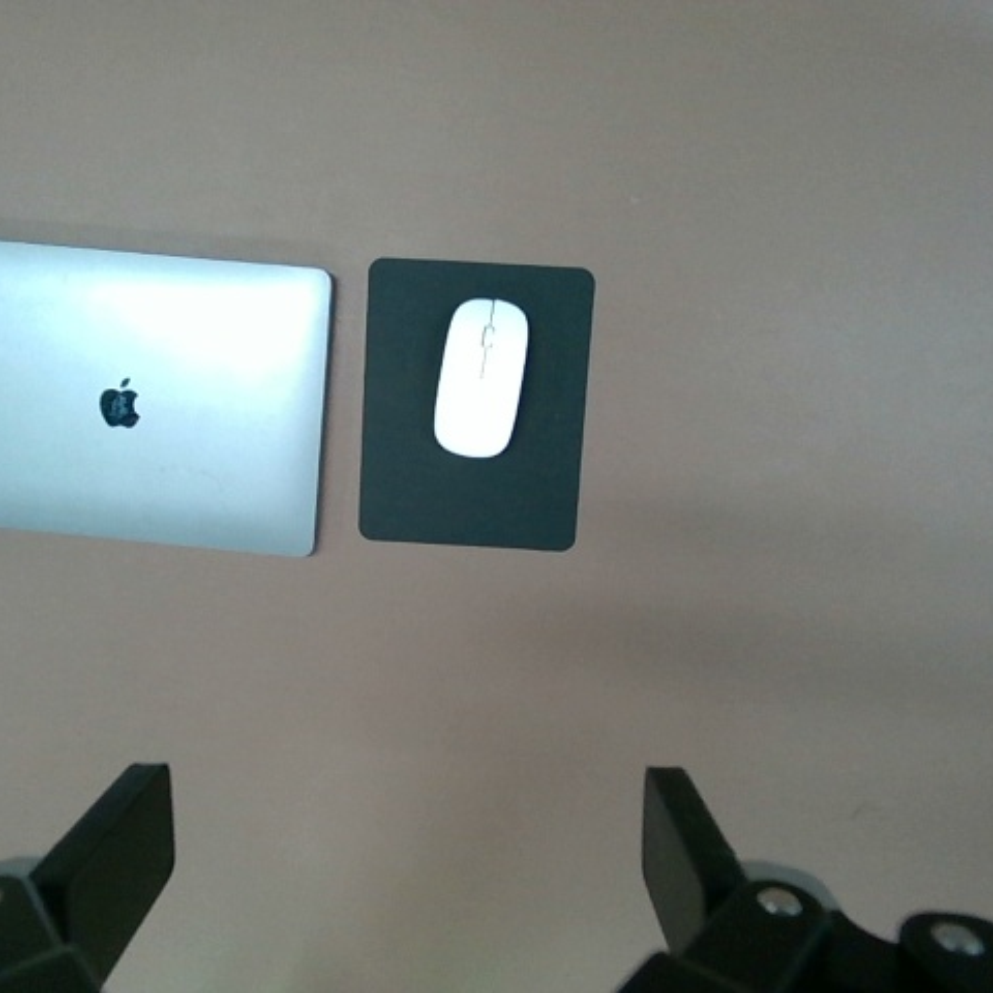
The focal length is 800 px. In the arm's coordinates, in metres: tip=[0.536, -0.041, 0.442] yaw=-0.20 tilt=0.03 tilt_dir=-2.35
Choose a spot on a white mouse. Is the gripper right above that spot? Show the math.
White mouse: pixel (480, 381)
Spot straight below the gripper: (455, 519)
Gap right in the image ~ 0.021 m
Gap up in the image ~ 0.102 m
Image right, in the arm's axes = (cos(yaw), sin(yaw)) = (cos(-0.20), sin(-0.20)) = (0.980, -0.199)
Image up, in the arm's axes = (-sin(yaw), cos(yaw)) = (0.199, 0.980)
Move = gap right * image right + gap up * image up = 0.021 * (0.980, -0.199) + 0.102 * (0.199, 0.980) = (0.041, 0.096) m
New position = tip + move = (0.536, -0.041) + (0.041, 0.096) = (0.577, 0.055) m
Length of the move = sqrt(0.041**2 + 0.096**2) = 0.104 m
Lined up (within 0.02 m)? 0.104 >= 0.02, so no
